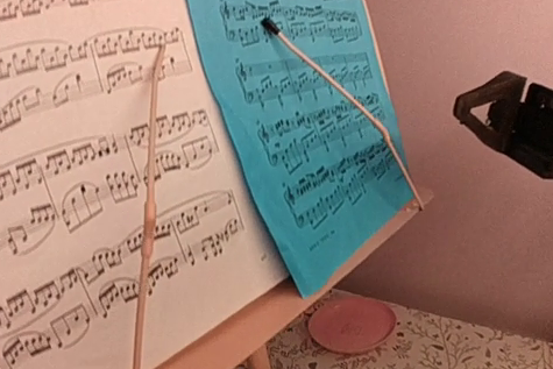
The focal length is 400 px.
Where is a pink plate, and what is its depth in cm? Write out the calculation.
Location: (351, 324)
Edges: (309, 325), (395, 325)
Apparent span = 395 - 309 = 86 px
Physical span ~ 19.4 cm
Distance = focal length * physical span / apparent span = 400 * 19.4 / 86 = 90.2 cm
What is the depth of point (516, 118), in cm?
27.4
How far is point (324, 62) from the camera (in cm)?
27.5
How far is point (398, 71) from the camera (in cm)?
75.0
